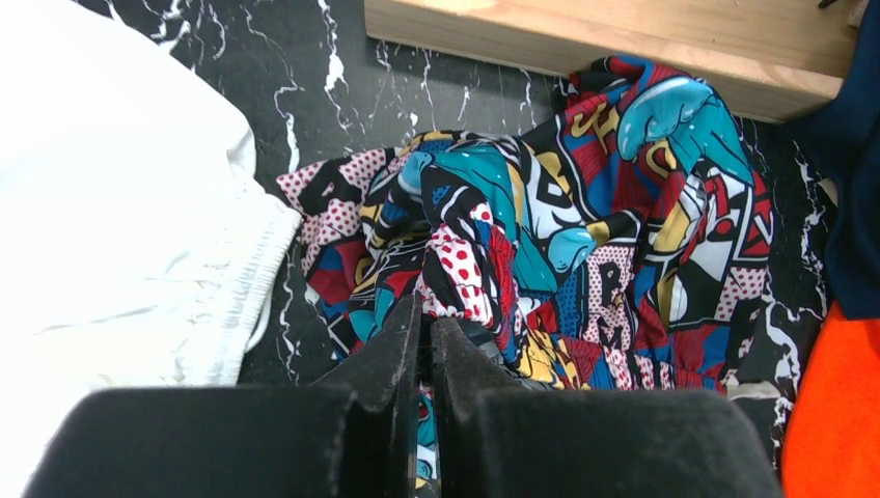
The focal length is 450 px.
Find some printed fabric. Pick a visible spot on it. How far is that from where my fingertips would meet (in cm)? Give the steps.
Where the fingertips would meet: pixel (424, 307), depth ≈ 14.9 cm
Printed fabric: pixel (576, 233), depth ≈ 27.8 cm
Ahead = object depth - fingertip depth = 27.8 - 14.9 = 12.9 cm
Right of the fingertips ≈ 9.2 cm
Down from the fingertips ≈ -3.0 cm
Straight-line distance = √(ahead² + right² + down²) = √(12.9² + 9.2² + (-3.0)²) = 16.1 cm
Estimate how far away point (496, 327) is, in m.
0.14
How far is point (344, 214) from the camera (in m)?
0.29
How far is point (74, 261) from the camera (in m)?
0.27
